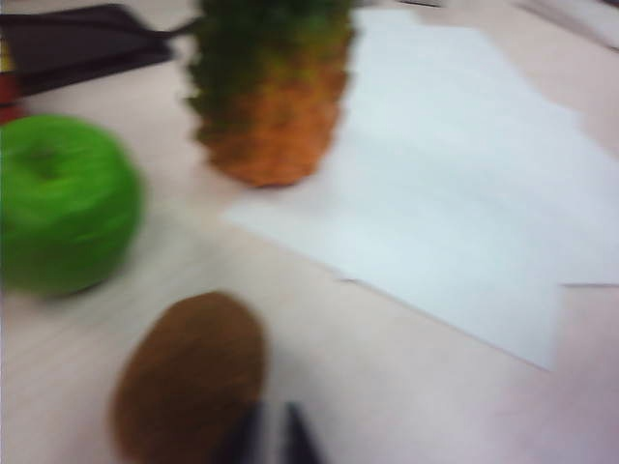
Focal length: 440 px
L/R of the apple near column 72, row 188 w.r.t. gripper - Left.
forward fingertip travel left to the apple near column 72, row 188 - 10.2 centimeters.
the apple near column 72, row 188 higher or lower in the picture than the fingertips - Higher.
